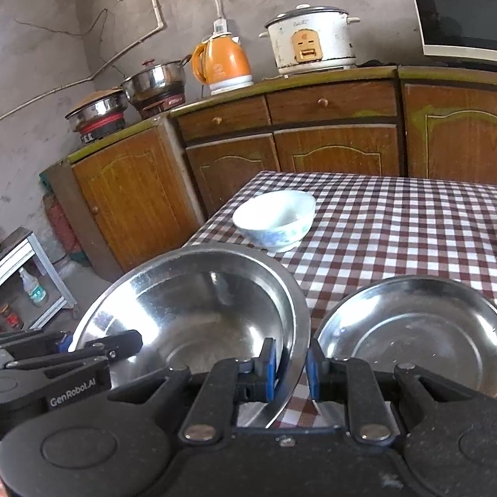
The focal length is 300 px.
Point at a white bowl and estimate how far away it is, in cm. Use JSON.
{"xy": [291, 210], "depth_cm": 49.0}
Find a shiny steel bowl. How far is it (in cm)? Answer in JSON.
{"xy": [202, 304], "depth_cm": 19.8}
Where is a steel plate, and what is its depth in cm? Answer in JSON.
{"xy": [438, 324], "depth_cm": 29.6}
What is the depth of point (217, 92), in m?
0.903
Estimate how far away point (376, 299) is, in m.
0.326
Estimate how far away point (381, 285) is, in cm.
32.8
